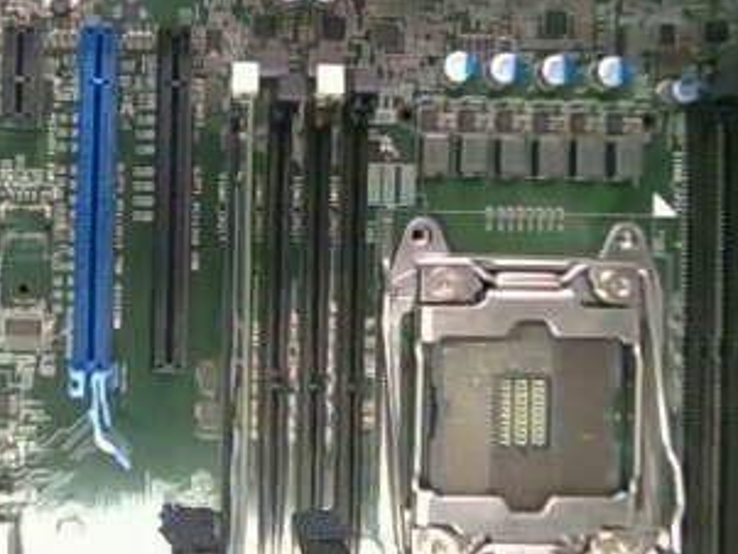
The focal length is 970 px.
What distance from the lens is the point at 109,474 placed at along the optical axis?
10.29 inches

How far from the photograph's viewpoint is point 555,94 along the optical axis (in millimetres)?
276

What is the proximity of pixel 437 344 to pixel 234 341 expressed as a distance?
2.17 inches

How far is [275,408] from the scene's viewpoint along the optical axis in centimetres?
26.7

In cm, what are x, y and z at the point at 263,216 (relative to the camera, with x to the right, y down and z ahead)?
(-2.9, -1.6, 26.3)

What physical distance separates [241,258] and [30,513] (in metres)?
0.090

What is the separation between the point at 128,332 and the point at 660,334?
146 mm

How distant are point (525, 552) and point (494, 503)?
0.016 meters

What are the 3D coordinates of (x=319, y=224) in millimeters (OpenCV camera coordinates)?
(-14, -15, 266)

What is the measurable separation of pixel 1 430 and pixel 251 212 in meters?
0.091

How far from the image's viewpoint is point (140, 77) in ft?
0.840

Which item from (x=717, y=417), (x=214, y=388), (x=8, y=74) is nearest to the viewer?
(x=8, y=74)

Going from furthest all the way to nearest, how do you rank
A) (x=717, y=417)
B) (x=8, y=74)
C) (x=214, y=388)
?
(x=717, y=417) → (x=214, y=388) → (x=8, y=74)

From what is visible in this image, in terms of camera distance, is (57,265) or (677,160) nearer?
(57,265)

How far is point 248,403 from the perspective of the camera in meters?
0.265

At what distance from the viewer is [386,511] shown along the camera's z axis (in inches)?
10.77

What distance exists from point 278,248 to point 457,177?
0.175ft

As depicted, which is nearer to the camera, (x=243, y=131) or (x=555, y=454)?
(x=243, y=131)

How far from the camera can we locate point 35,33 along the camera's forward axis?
244 millimetres

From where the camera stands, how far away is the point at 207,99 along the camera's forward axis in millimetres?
259

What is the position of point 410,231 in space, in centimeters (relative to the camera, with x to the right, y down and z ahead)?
(1.1, -1.3, 27.1)

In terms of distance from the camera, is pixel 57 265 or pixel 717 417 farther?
pixel 717 417

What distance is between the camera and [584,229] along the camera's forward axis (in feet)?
0.917
